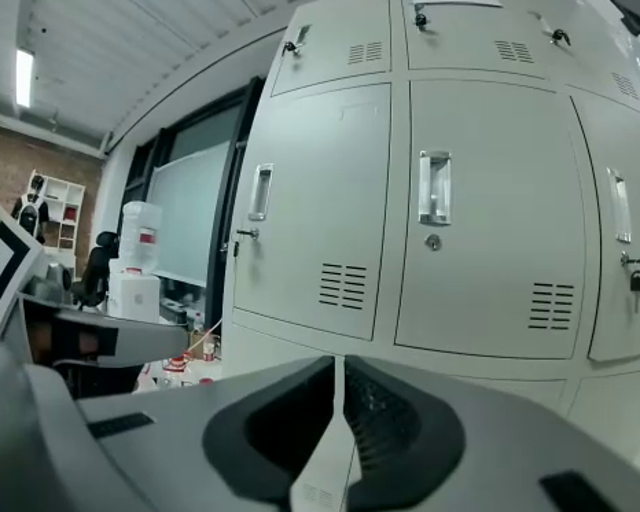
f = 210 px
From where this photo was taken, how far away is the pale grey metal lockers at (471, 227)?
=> roughly 21.9 centimeters
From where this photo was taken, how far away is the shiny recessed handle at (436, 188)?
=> roughly 24.0 centimeters
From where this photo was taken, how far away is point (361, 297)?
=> roughly 27.2 centimeters
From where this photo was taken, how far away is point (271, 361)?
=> roughly 32.8 centimeters
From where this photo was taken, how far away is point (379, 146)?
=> roughly 27.6 centimeters
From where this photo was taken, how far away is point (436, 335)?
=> roughly 22.9 centimeters
